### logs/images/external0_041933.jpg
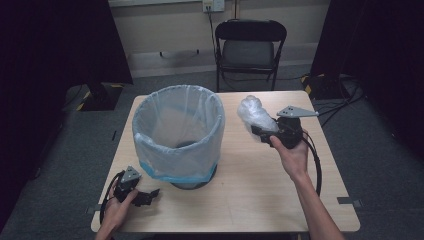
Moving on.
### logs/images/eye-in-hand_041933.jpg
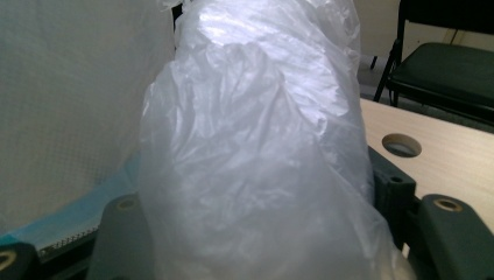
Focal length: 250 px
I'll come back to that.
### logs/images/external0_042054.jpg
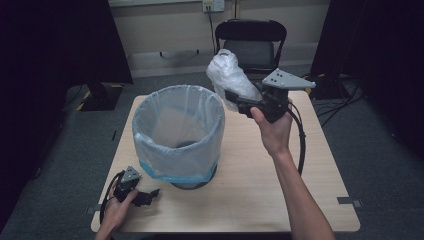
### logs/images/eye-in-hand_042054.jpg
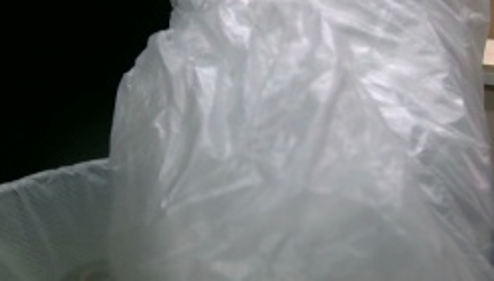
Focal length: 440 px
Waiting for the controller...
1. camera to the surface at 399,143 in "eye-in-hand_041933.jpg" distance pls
0.370 m
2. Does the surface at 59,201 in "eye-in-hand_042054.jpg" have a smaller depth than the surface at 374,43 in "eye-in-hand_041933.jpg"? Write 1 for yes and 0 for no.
1
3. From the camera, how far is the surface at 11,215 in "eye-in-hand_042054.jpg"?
0.304 m
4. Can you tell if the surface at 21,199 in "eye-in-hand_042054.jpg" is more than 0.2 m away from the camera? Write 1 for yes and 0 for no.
1
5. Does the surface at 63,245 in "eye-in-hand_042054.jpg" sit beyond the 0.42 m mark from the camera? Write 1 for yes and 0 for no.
0
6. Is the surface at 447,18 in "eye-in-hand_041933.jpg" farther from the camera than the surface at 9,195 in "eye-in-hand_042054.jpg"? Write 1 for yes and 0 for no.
1
